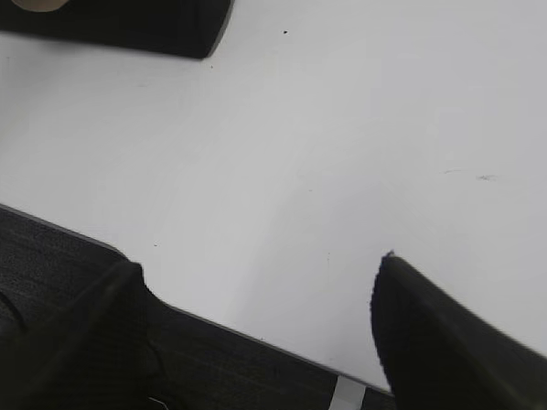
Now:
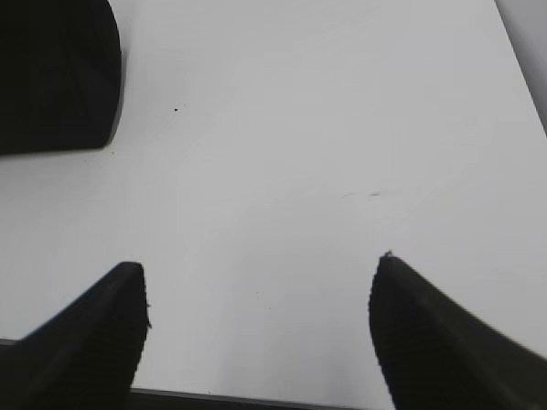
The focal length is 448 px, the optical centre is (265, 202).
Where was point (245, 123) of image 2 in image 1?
[357, 63]
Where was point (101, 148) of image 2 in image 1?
[201, 60]
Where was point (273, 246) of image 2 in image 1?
[354, 208]
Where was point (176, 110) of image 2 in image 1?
[285, 32]
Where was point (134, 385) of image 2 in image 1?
[188, 308]
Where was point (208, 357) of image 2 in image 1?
[264, 302]
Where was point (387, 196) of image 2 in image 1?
[496, 183]
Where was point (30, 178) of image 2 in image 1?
[127, 75]
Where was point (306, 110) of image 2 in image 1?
[430, 62]
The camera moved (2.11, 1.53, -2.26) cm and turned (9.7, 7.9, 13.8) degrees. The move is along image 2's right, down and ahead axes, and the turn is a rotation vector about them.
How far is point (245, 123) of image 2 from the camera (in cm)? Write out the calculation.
Match in image 1: (357, 63)
Lens distortion: small
Without the rotation = (357, 63) rotated by (-9.7, -7.9, -13.8) degrees = (267, 134)
Parallax in x = 267 − 245 = 22 px
Pixels from centre = 267 − 265 = 2 px
Depth = (focal length × move right − pixels from centre × move ahead) ÷ parallax = (448 × 2.11 − 2 × (-2.26)) ÷ 22 = (945.28 − (-4.52)) ÷ 22 = 949.8 ÷ 22 = 43.2 cm
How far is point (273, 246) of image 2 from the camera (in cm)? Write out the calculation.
Match in image 1: (354, 208)
Lens distortion: small
Without the rotation = (354, 208) rotated by (-9.7, -7.9, -13.8) degrees = (300, 269)
Parallax in x = 300 − 273 = 27 px
Pixels from centre = 300 − 265 = 35 px
Depth = (focal length × move right − pixels from centre × move ahead) ÷ parallax = (448 × 2.11 − 35 × (-2.26)) ÷ 27 = (945.28 − (-79.1)) ÷ 27 = 1024.38 ÷ 27 = 37.9 cm
